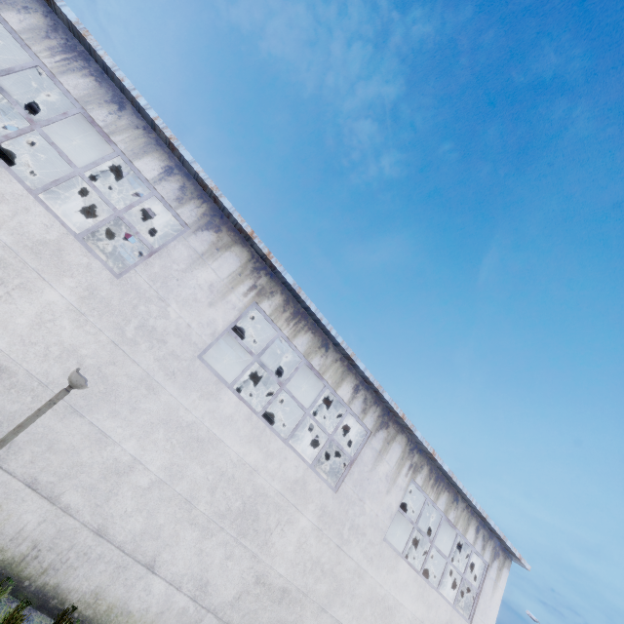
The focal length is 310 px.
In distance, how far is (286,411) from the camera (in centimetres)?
1708

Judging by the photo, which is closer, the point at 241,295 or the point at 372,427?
the point at 241,295

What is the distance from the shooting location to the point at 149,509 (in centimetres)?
657

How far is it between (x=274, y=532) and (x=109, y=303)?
6.78 metres

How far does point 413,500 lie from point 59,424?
1735 centimetres

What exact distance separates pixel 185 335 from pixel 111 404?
201 centimetres

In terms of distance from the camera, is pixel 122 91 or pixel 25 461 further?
pixel 122 91

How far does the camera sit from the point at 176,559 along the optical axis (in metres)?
6.70

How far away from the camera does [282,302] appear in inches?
350

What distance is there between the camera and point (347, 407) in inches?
380

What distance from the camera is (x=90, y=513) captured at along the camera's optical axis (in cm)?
605

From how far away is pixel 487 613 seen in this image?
1160cm

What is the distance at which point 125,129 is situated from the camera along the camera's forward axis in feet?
24.1

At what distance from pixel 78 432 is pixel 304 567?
650 centimetres

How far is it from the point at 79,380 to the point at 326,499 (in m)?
7.34

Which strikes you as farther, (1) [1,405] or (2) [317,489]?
(2) [317,489]

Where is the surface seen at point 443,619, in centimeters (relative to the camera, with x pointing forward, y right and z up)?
(1043, 438, -1028)

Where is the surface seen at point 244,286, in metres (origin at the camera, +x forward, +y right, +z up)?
(8.35, -1.81, 0.69)

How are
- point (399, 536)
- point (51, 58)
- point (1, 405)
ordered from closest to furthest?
point (1, 405) < point (51, 58) < point (399, 536)

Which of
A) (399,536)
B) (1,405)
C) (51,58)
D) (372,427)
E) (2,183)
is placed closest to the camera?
(1,405)

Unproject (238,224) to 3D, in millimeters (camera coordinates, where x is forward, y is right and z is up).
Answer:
(8188, -1932, 2290)

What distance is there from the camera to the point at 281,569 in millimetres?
7840

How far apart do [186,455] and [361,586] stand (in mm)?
6567
